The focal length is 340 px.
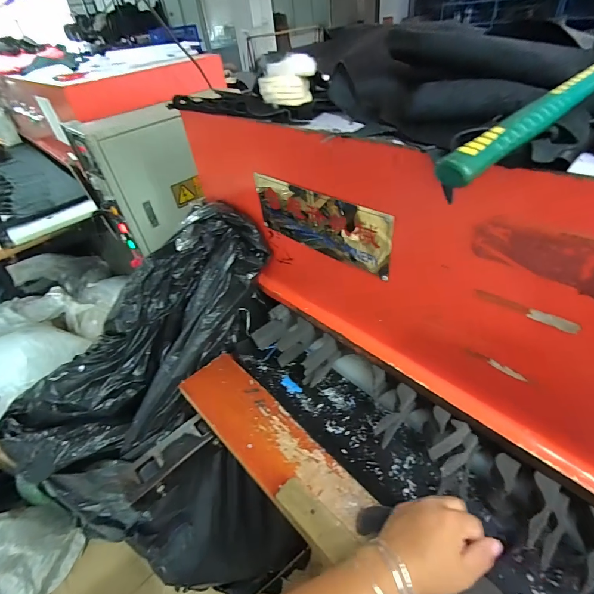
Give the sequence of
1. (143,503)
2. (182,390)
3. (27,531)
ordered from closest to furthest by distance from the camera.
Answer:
(143,503)
(182,390)
(27,531)

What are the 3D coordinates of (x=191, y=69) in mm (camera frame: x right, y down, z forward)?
(-385, -829, 1230)

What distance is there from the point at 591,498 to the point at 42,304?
74.23 inches

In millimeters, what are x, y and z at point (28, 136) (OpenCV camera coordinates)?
(-1694, -1010, 2147)

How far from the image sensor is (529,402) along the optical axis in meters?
0.403

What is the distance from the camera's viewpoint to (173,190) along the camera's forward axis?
3.560ft

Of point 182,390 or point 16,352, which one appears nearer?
point 182,390

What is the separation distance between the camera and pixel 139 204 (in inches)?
40.70

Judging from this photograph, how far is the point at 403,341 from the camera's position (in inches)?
20.31

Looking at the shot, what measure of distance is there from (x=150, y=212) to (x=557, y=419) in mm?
1098

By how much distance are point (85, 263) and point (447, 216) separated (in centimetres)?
259.5

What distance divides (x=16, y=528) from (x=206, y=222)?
4.012ft

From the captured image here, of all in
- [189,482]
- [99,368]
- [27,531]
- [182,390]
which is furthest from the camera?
[27,531]

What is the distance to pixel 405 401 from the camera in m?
0.532

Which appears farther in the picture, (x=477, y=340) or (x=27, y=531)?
(x=27, y=531)

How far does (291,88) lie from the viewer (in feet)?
1.628

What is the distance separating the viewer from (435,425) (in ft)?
1.608

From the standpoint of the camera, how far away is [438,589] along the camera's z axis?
0.310 m

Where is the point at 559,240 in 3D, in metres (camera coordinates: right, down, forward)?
(0.232, -0.050, 0.295)

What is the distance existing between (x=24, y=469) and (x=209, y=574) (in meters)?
0.565

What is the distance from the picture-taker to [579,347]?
13.08 inches

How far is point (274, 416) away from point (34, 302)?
58.08 inches

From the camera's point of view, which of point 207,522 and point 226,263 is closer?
point 226,263
